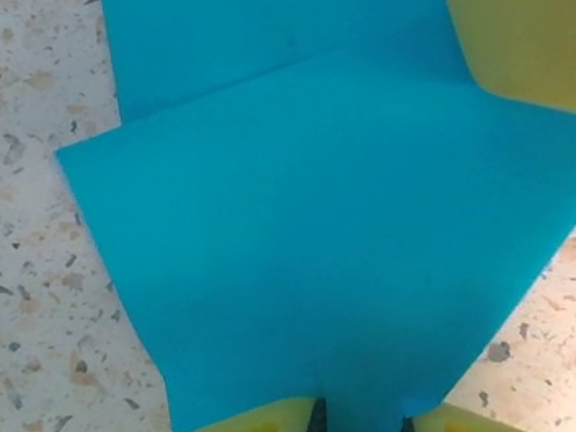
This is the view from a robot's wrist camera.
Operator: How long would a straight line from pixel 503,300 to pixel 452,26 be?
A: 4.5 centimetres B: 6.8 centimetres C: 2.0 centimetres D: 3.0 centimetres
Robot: A: 4.5 centimetres
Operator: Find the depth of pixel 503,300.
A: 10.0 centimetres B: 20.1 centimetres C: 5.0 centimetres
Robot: A: 10.0 centimetres
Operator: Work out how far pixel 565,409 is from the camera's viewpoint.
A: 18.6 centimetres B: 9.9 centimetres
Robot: B: 9.9 centimetres
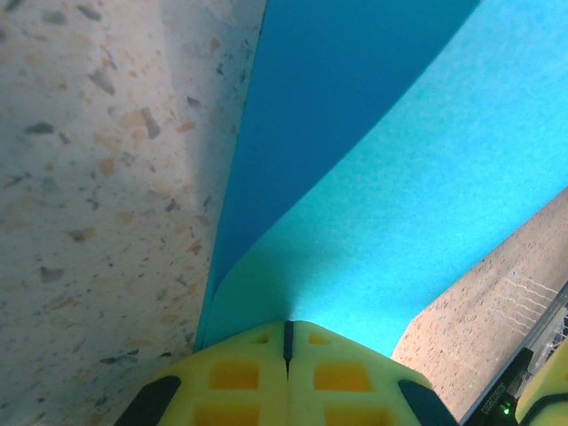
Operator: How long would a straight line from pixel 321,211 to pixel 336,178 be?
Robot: 0.8 centimetres
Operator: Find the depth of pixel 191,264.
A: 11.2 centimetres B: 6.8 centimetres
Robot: B: 6.8 centimetres
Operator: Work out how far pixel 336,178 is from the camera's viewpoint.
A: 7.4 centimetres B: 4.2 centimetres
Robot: A: 7.4 centimetres
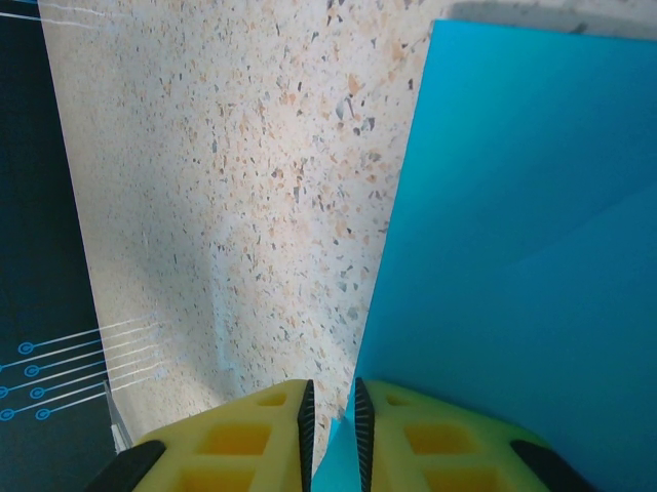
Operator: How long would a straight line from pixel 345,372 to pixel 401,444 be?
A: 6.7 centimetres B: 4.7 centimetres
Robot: B: 4.7 centimetres
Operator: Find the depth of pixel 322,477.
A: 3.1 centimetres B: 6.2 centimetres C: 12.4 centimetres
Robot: C: 12.4 centimetres
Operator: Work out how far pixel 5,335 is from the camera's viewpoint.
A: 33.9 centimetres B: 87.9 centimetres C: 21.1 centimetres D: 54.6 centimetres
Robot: D: 54.6 centimetres
